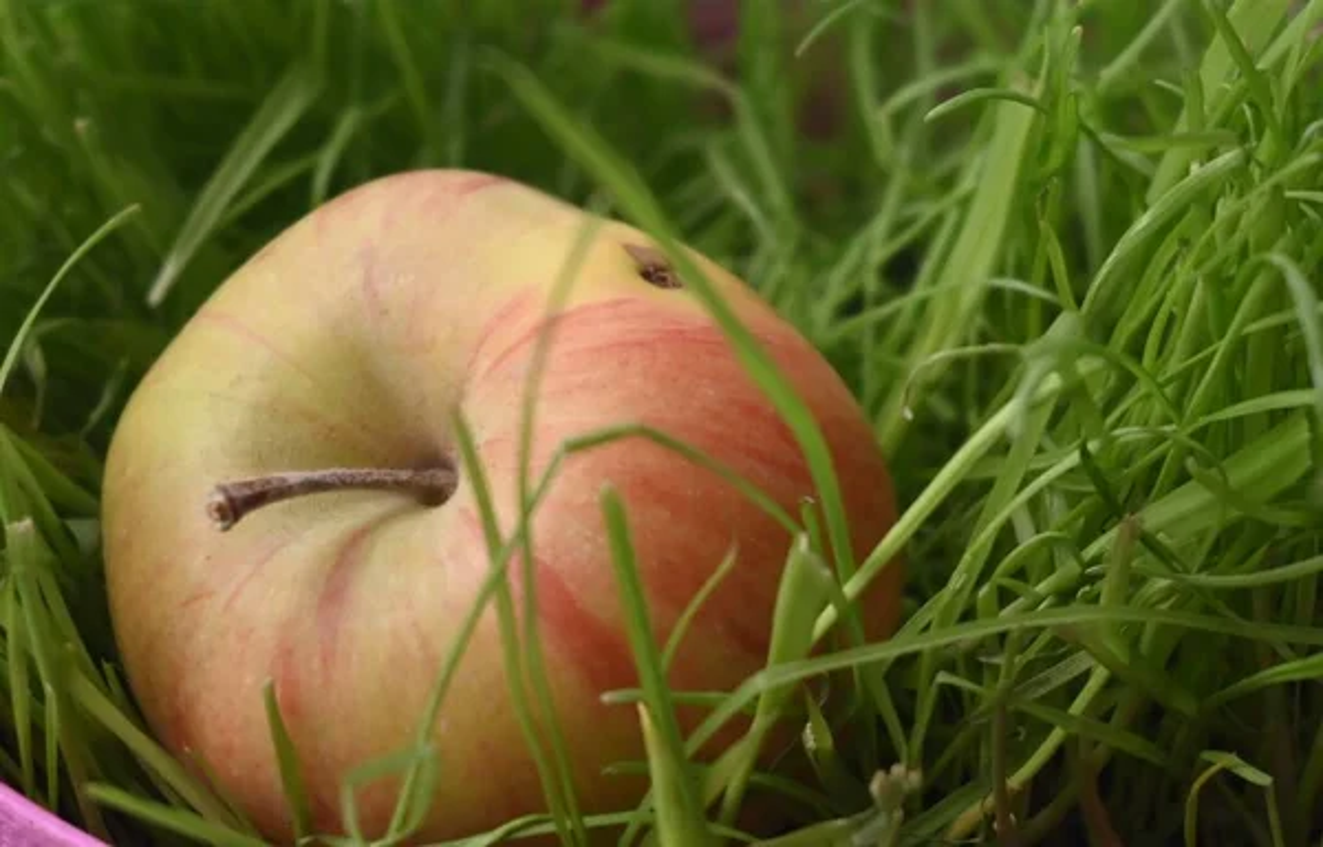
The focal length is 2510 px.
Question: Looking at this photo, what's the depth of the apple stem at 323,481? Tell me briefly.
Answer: The apple stem at 323,481 lies at roughly 22.7 cm from the camera.

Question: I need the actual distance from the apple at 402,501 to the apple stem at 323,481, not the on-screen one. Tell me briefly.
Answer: The distance of the apple at 402,501 from the apple stem at 323,481 is about 1.2 cm.

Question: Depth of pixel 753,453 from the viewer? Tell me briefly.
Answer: The camera sees pixel 753,453 at a depth of 22.6 cm.

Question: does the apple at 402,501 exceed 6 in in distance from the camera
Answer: yes

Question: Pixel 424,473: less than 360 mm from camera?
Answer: yes

